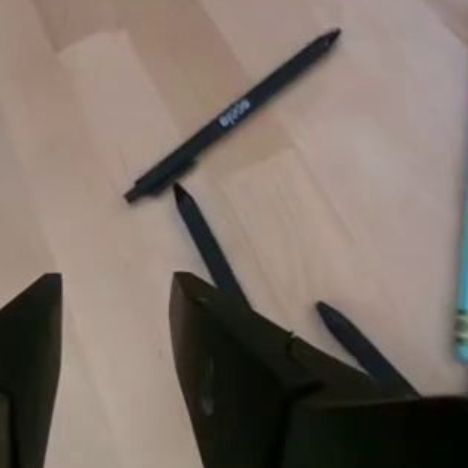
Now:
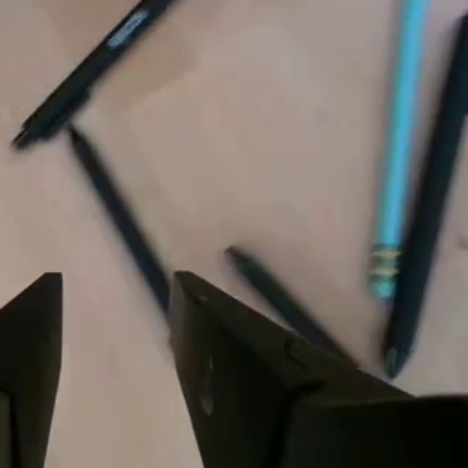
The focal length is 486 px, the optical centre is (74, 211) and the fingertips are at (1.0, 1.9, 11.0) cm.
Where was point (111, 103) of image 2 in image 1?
[214, 171]
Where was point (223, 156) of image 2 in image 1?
[314, 223]
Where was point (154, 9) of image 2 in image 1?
[256, 101]
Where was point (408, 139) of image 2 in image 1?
out of view
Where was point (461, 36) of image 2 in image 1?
out of view
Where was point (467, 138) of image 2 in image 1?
out of view
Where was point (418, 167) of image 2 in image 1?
out of view
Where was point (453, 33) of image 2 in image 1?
out of view
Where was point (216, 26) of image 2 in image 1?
[311, 117]
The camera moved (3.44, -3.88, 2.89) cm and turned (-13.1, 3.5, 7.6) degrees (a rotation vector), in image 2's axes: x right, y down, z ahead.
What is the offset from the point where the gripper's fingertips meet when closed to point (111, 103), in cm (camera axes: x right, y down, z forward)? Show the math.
Match in image 1: (214, 171)
Lens distortion: small
With the camera's turn undone = (214, 171) rotated by (13.1, -3.5, -7.6) degrees = (174, 39)
Parallax in y = 39 - 103 = -64 px
Pixels from centre = 39 - 211 = -172 px
Depth = (focal length * move down - pixels from centre * move ahead) / parallax = (486 * (-3.88) - (-172) * 2.89) / (-64) = (-1885.68 - (-497.08)) / (-64) = -1388.6 / (-64) = 21.7 cm
Right of the camera = (x - centre x) * depth / focal length = (111 - 74) * 21.7 / 486 = 1.7 cm
Down from the camera = (y - centre y) * depth / focal length = (103 - 211) * 21.7 / 486 = -4.8 cm
From the fingertips = (right, down, depth) - fingertips = (1.7, -4.8, 21.7) - (1.0, 1.9, 11.0) = (0.7, -6.7, 10.7) cm
If I closed now, would that point be between the fingertips? no
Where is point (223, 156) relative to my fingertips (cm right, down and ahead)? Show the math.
Match in image 1: (314, 223)
Lens distortion: small
With the camera's turn undone = (314, 223) rotated by (13.1, -3.5, -7.6) degrees = (276, 82)
Parallax in y = 82 - 156 = -74 px
Pixels from centre = 82 - 211 = -129 px
Depth = (focal length * move down - pixels from centre * move ahead) / parallax = (486 * (-3.88) - (-129) * 2.89) / (-74) = (-1885.68 - (-372.81)) / (-74) = -1512.87 / (-74) = 20.4 cm
Right of the camera = (x - centre x) * depth / focal length = (223 - 74) * 20.4 / 486 = 6.3 cm
Down from the camera = (y - centre y) * depth / focal length = (156 - 211) * 20.4 / 486 = -2.3 cm
From the fingertips = (right, down, depth) - fingertips = (6.3, -2.3, 20.4) - (1.0, 1.9, 11.0) = (5.3, -4.2, 9.4) cm
If I closed now, would that point be between the fingertips? no
